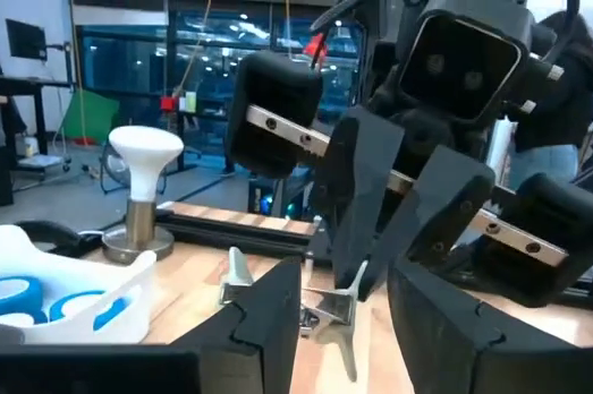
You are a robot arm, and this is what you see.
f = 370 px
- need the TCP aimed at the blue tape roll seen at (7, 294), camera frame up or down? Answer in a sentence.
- I'd say down.
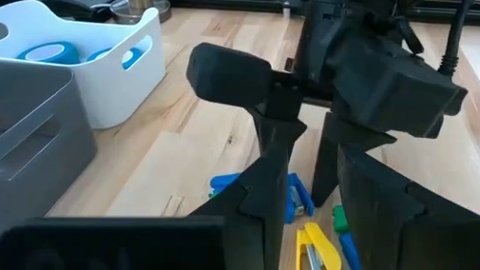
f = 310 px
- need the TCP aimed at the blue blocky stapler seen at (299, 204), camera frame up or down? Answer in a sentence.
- I'd say down.
